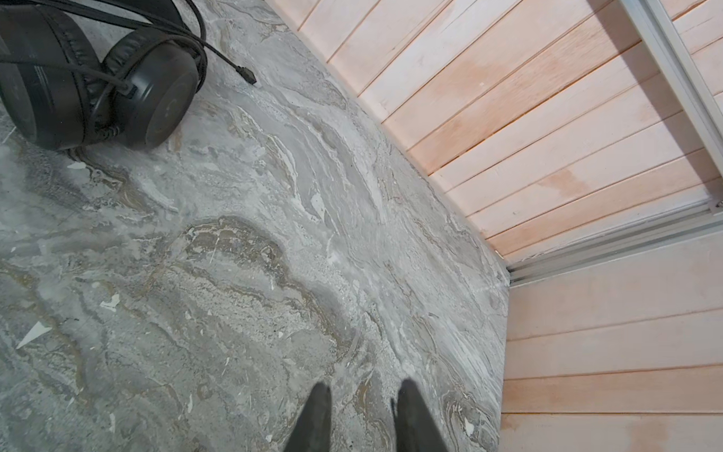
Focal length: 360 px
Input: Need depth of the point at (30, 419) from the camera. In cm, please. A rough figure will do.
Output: I'd say 25 centimeters.
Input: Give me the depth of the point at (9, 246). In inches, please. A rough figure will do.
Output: The point at (9, 246) sits about 11 inches away.
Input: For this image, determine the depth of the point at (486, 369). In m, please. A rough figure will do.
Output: The depth is 0.59 meters.
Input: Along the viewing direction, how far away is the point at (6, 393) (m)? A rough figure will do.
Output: I'd estimate 0.25 meters.
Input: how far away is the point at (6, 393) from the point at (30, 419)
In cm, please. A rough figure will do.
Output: 2 centimeters or so.
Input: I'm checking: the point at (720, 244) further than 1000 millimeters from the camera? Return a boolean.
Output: False
